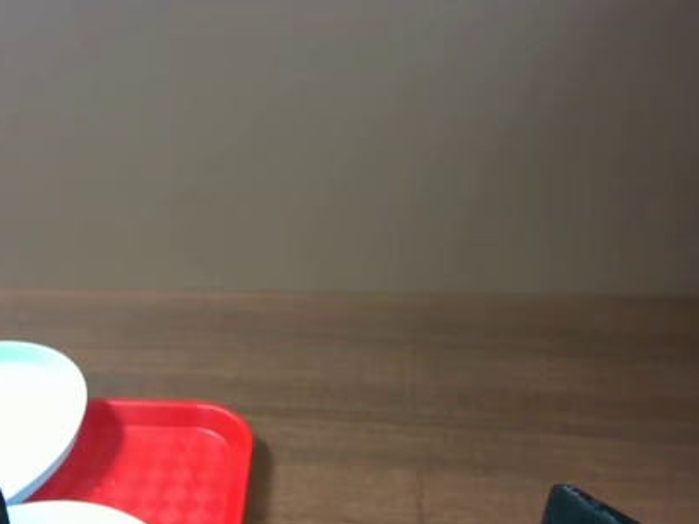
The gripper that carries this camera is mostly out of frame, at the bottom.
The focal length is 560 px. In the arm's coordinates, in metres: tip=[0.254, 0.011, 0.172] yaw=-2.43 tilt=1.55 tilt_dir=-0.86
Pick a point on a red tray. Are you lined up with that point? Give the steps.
Red tray: at (196, 447)
Spot straight below the gripper: below the picture
Gap right in the picture ≈ -0.058 m
Gap up in the picture ≈ 0.233 m
Picture right, in the arm's axes = (cos(yaw), sin(yaw)) = (cos(-2.43), sin(-2.43)) = (-0.757, -0.653)
Picture up, in the arm's axes = (-sin(yaw), cos(yaw)) = (0.653, -0.757)
Move = gap right × picture right + gap up × picture up = -0.058 × (-0.757, -0.653) + 0.233 × (0.653, -0.757) = (0.196, -0.139) m
Target = tip + move = (0.254, 0.011) + (0.196, -0.139) = (0.450, -0.128) m
Length of the move = √(0.196² + (-0.139)²) = 0.240 m
Lined up (within 0.02 m)? 0.240 ≥ 0.02, so no
